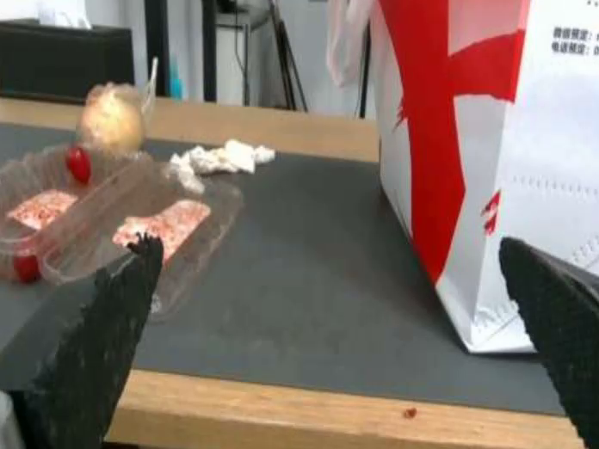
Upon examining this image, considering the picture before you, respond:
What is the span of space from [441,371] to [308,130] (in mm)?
525

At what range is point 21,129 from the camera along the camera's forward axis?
24.33 inches

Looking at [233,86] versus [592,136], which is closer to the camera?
[592,136]

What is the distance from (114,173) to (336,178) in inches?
10.77

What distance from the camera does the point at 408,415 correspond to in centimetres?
25.3

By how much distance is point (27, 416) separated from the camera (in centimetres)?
7.2

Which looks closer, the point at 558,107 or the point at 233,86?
the point at 558,107

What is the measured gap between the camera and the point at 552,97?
247mm

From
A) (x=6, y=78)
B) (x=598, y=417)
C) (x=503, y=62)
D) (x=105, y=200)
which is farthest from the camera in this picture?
(x=6, y=78)

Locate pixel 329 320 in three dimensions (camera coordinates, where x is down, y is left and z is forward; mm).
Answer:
(56, -23, 320)

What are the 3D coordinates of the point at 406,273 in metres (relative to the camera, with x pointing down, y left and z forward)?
(0.034, -0.098, 0.380)

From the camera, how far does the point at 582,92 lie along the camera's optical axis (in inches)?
9.67

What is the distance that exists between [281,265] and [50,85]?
595 millimetres

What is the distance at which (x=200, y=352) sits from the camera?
0.283m

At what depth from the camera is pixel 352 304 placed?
0.339 m

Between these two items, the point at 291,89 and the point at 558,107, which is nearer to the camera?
the point at 558,107

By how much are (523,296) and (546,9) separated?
178 mm

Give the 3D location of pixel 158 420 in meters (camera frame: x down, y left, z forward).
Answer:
(0.088, 0.084, 0.248)

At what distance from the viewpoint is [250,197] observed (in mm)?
493

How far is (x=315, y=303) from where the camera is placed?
0.336m

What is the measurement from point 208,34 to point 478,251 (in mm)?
1346

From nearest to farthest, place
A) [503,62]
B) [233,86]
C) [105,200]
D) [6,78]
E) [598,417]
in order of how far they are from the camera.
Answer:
[598,417]
[503,62]
[105,200]
[6,78]
[233,86]

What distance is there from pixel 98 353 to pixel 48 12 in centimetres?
85.2
